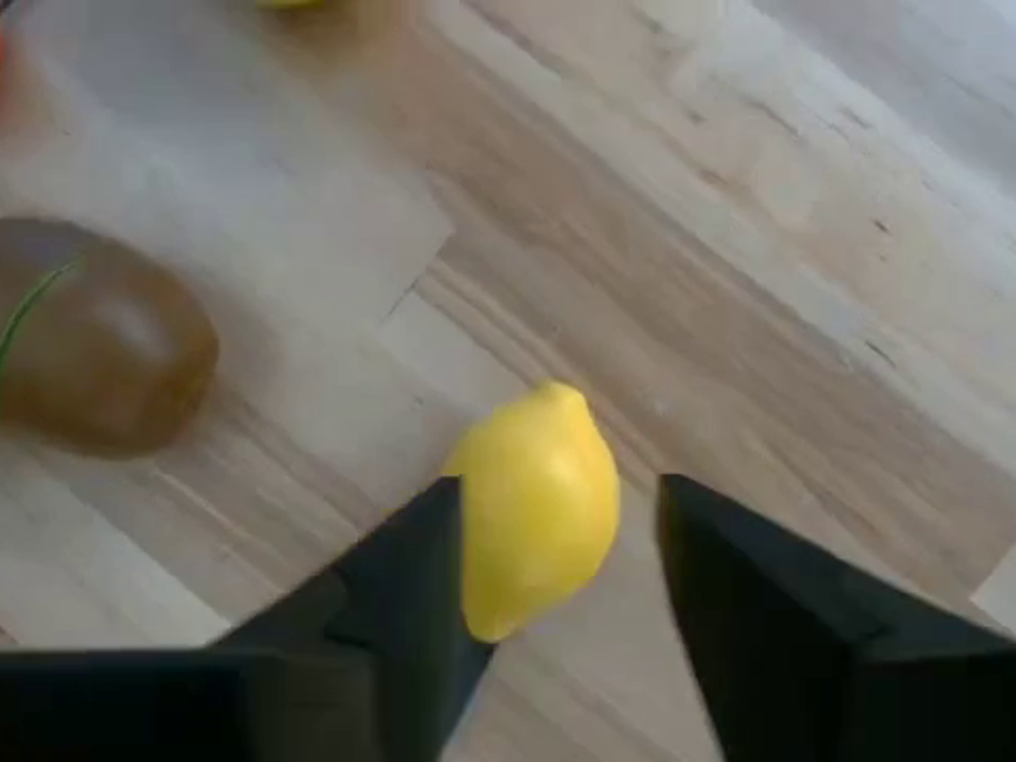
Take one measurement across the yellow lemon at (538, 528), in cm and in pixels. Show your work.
True span ≈ 4.8 cm
Edge pixels: (520, 398), (549, 607)
Apparent span = √((549 − 520)² + (607 − 398)²) = 211 px
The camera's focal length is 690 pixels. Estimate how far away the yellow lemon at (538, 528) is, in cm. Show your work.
Distance = focal length × true span ÷ apparent span = 690 × 4.8 ÷ 211 = 15.7 cm
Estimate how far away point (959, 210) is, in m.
0.180
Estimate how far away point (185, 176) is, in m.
0.192
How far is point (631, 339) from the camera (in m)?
0.185
